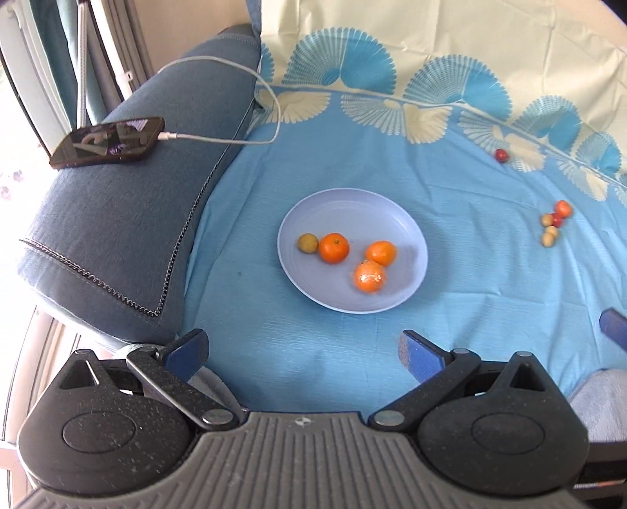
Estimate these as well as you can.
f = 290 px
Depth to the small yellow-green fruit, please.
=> 374 millimeters
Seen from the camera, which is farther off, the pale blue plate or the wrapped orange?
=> the pale blue plate
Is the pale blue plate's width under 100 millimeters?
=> no
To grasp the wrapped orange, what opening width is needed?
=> 38 millimeters
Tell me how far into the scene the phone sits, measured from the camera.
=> 272 millimeters
